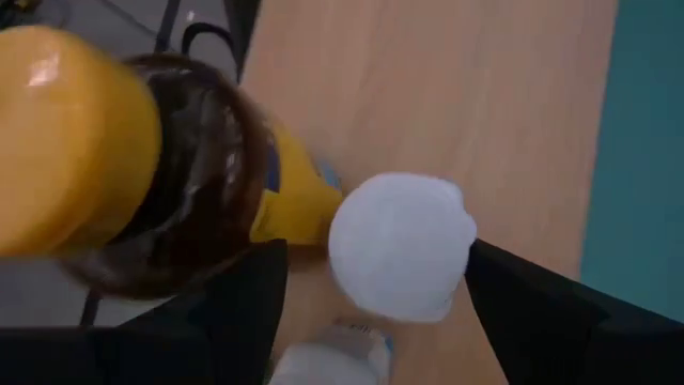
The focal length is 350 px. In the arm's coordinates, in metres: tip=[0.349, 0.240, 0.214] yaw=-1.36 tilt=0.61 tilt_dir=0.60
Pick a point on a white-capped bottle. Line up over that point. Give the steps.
White-capped bottle: pixel (401, 246)
Going straight down, the gripper lands at: (376, 256)
Gap right in the picture ≈ 0.010 m
Gap up in the picture ≈ 0.002 m
Picture right, in the arm's axes = (cos(yaw), sin(yaw)) = (cos(-1.36), sin(-1.36)) = (0.209, -0.978)
Picture up, in the arm's axes = (-sin(yaw), cos(yaw)) = (0.978, 0.209)
Move = gap right * picture right + gap up * picture up = 0.010 * (0.209, -0.978) + 0.002 * (0.978, 0.209) = (0.004, -0.009) m
New position = tip + move = (0.349, 0.240) + (0.004, -0.009) = (0.353, 0.231) m
Length of the move = sqrt(0.004^2 + (-0.009)^2) = 0.010 m
Lined up already (within 0.02 m)? 0.010 < 0.02, so yes
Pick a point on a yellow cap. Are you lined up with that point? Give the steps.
Yellow cap: pixel (127, 160)
Going straight down, the gripper lands at: (376, 256)
Gap right in the picture ≈ -0.038 m
Gap up in the picture ≈ 0.016 m
Picture right, in the arm's axes = (cos(yaw), sin(yaw)) = (cos(-1.36), sin(-1.36)) = (0.209, -0.978)
Picture up, in the arm's axes = (-sin(yaw), cos(yaw)) = (0.978, 0.209)
Move = gap right * picture right + gap up * picture up = -0.038 * (0.209, -0.978) + 0.016 * (0.978, 0.209) = (0.008, 0.041) m
New position = tip + move = (0.349, 0.240) + (0.008, 0.041) = (0.357, 0.281) m
Length of the move = sqrt(0.008^2 + 0.041^2) = 0.042 m
Lined up (within 0.02 m)? 0.042 >= 0.02, so no
